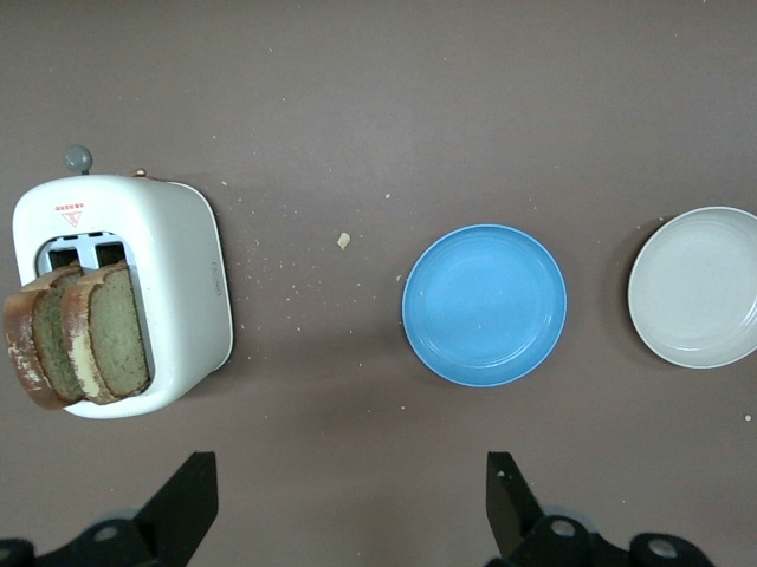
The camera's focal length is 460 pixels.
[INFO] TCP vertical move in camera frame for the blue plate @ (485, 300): up
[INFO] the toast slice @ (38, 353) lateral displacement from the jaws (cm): left: 25
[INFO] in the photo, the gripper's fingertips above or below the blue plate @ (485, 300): below
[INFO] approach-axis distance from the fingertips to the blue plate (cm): 41
